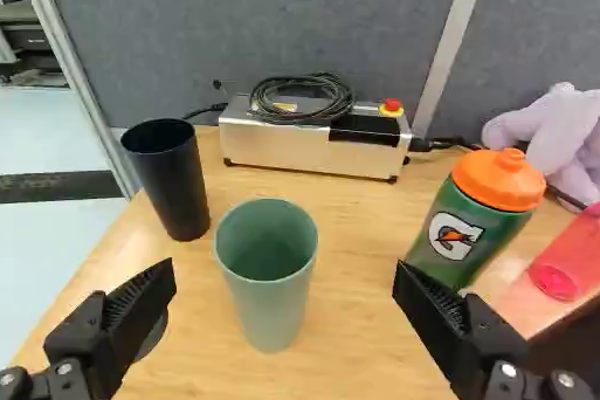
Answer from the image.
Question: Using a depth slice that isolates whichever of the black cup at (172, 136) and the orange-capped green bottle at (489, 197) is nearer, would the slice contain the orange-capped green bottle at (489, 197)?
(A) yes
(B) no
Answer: (A) yes

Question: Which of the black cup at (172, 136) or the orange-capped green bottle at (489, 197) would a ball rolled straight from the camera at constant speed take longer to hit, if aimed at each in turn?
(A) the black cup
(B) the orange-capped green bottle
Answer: (A) the black cup

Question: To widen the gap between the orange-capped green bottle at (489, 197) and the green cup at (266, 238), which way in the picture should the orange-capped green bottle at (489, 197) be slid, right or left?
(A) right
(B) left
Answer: (A) right

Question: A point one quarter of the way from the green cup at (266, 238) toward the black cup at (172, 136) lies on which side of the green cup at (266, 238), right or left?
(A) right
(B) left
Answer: (B) left

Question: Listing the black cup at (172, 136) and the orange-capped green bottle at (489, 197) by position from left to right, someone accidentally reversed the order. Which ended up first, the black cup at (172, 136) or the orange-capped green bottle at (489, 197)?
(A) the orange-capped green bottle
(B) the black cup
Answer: (A) the orange-capped green bottle

